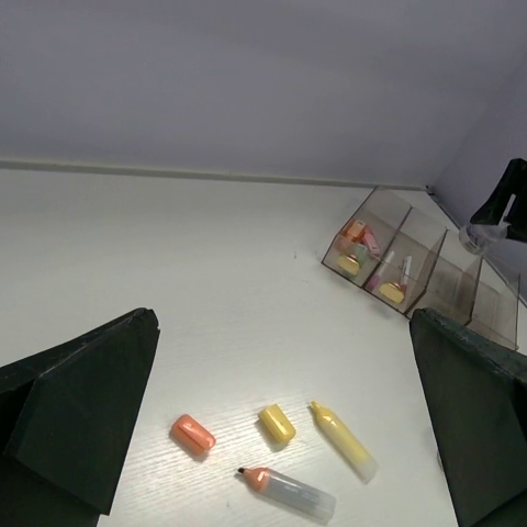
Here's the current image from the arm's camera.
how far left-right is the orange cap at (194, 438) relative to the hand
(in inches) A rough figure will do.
4 inches to the left to line up with the orange cap at (194, 438).
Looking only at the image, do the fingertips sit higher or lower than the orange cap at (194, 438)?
In the image, the fingertips appear higher than the orange cap at (194, 438).
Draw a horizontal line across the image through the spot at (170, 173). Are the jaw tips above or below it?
In the image, the jaw tips are below the spot at (170, 173).
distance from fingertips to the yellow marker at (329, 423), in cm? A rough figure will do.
Roughly 37 centimeters.
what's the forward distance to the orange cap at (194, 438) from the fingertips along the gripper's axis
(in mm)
52 millimeters along the approach axis.
